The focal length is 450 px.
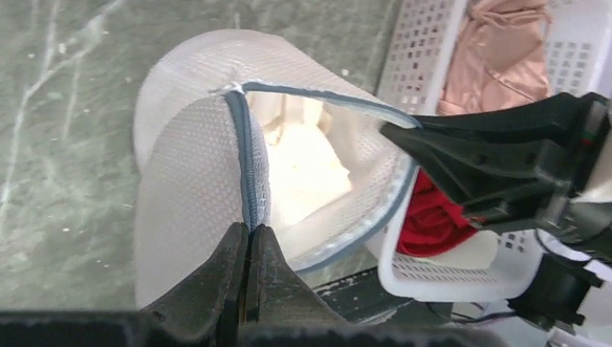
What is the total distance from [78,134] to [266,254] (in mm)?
262

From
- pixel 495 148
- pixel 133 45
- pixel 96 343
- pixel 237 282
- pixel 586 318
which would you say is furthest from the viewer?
pixel 586 318

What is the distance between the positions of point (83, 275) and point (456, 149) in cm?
28.6

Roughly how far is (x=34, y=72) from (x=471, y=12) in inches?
16.29

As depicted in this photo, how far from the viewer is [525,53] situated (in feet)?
1.724

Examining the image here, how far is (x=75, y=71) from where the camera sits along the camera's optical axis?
0.998 feet

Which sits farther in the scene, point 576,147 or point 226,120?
point 576,147

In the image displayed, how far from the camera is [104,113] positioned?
12.67 inches

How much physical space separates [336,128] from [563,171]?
137 mm

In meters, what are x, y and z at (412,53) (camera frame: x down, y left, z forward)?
(-0.110, -0.097, 0.424)

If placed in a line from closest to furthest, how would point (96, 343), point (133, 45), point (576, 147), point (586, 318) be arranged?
point (96, 343), point (576, 147), point (133, 45), point (586, 318)

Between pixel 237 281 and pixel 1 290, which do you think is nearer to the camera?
pixel 237 281

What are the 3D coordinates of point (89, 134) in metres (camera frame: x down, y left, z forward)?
(-0.028, 0.158, 0.319)

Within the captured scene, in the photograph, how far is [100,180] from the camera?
1.083 ft

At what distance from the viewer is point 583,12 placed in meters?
0.513

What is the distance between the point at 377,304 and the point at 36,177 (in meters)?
0.400

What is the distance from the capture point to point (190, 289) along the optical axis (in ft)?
0.285

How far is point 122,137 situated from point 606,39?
0.517 meters

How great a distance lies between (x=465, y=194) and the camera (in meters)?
0.305

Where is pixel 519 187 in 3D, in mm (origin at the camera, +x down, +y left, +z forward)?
(8, -119, 262)

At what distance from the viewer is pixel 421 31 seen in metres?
0.414

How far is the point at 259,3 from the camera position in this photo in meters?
0.376

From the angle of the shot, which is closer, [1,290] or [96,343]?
[96,343]
